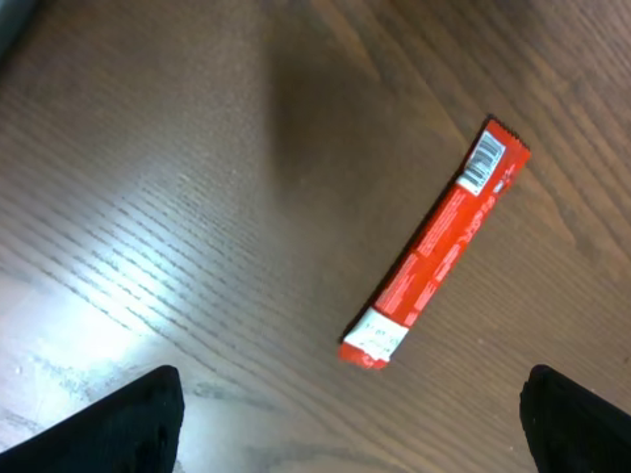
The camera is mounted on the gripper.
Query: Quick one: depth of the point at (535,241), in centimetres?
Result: roughly 25.2 cm
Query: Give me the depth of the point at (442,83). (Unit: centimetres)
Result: roughly 22.3 cm
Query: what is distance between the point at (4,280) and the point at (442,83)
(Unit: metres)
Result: roughly 0.241 m
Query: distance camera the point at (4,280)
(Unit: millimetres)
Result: roughly 217 mm
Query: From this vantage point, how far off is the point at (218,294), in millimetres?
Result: roughly 233 mm
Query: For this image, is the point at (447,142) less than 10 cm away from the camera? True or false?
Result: false
